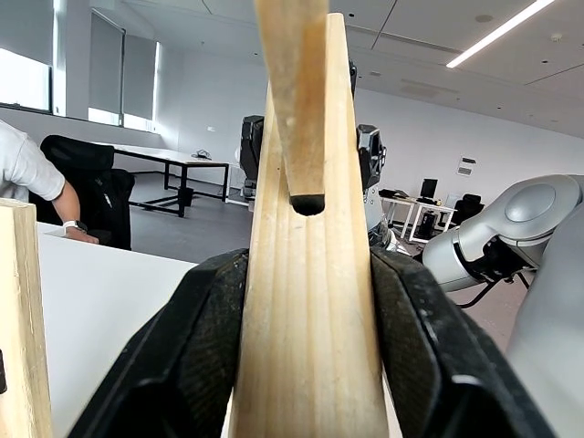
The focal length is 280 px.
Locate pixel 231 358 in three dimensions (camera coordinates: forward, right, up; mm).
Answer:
(72, -18, -32)

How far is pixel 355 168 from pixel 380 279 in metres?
0.05

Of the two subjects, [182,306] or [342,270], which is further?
[342,270]

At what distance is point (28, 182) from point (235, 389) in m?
1.22

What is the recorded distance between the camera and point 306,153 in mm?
76

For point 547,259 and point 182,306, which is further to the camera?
point 547,259

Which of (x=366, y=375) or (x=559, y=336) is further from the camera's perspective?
(x=559, y=336)

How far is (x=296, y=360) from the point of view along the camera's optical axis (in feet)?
0.24

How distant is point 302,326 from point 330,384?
0.02 meters

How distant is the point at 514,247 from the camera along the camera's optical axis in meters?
0.30

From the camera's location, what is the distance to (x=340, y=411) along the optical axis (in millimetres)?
69

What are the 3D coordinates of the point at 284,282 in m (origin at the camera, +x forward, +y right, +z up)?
(0.082, -0.005, -0.014)

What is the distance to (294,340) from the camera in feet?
0.25

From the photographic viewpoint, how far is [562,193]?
0.27m

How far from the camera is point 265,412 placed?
7.0cm

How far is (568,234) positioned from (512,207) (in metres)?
0.06

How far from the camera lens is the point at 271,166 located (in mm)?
104

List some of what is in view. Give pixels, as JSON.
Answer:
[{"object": "black-legged white desk", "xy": [182, 161]}, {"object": "long white ceiling strip light", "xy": [496, 32]}]
